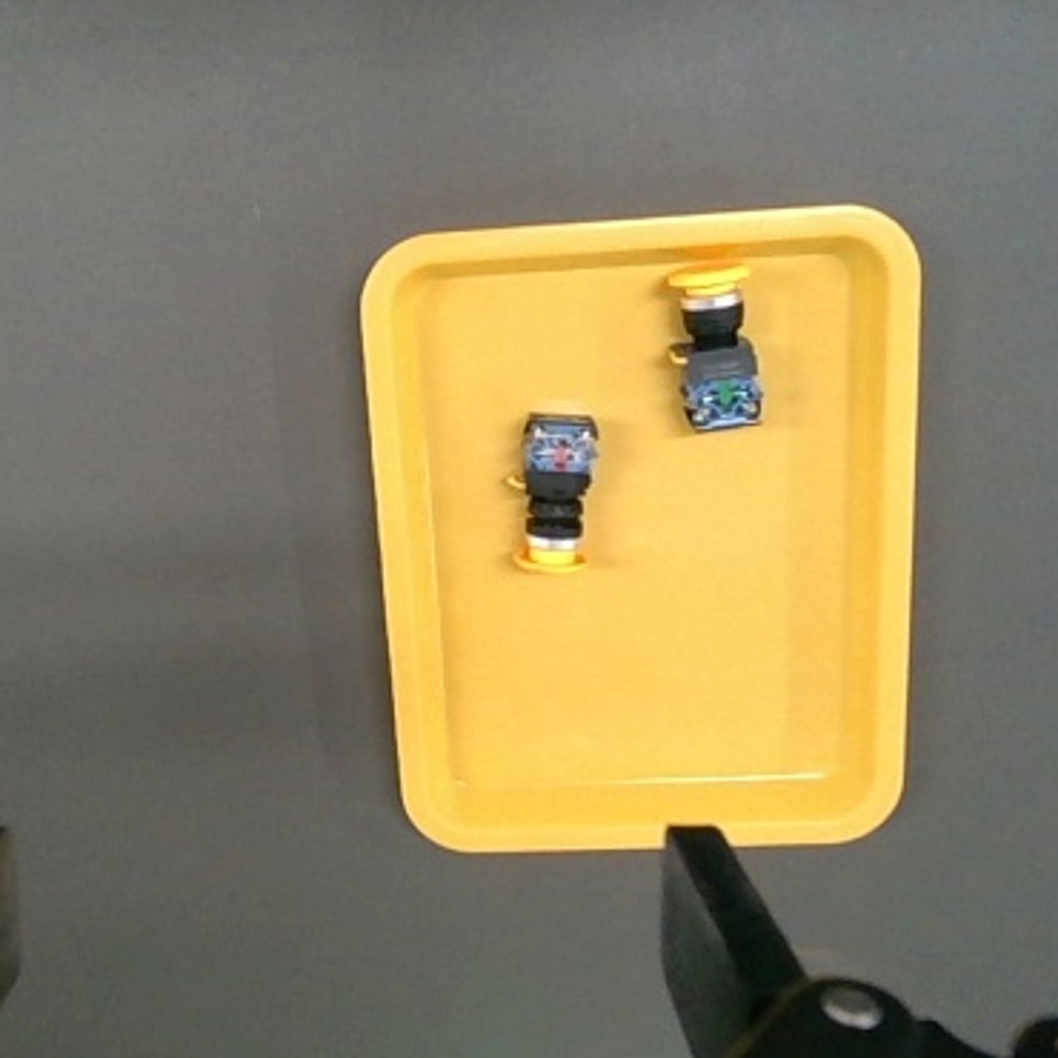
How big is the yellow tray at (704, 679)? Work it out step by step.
True size ≈ 33.1 cm
Edge pixels: (639, 221), (656, 844)
Size in the image = √((656 − 639)² + (844 − 221)²) = 623 px
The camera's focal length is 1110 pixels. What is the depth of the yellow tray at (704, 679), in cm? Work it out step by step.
Depth = focal length × true size ÷ size in the image = 1110 × 33.1 ÷ 623 = 59.0 cm
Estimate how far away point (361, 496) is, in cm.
59.6
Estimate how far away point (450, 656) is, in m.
0.611
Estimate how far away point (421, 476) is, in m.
0.581
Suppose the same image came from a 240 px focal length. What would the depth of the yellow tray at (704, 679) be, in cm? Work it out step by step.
Depth = focal length × true size ÷ size in the image = 240 × 33.1 ÷ 623 = 12.8 cm
